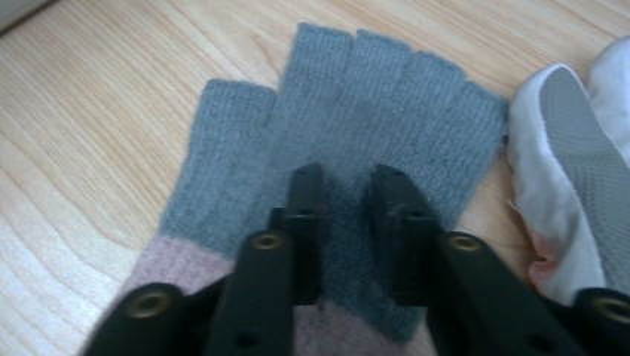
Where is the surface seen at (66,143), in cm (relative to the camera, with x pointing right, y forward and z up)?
(-9.6, 12.3, 1.3)

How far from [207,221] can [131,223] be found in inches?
1.52

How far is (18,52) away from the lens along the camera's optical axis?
138mm

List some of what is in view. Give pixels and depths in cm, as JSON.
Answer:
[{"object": "grey glove", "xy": [335, 134], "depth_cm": 10.1}, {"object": "white glove", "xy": [580, 171], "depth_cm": 9.4}]

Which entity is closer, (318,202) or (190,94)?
(318,202)

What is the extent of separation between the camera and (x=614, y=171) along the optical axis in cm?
9.3

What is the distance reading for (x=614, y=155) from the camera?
0.314ft

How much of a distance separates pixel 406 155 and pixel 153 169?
9.1cm

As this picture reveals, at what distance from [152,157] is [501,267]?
0.385 ft

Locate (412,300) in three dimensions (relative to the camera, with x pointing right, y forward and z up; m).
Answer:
(0.022, 0.072, -0.028)

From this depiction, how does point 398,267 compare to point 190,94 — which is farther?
point 190,94

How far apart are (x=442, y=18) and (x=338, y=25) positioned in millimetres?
49

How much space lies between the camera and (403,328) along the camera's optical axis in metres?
0.082

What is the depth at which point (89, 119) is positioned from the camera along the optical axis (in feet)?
0.418

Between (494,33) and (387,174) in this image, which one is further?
(494,33)

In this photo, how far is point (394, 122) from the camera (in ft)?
0.331

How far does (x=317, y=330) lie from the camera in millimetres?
80

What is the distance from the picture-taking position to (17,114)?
12.7 centimetres
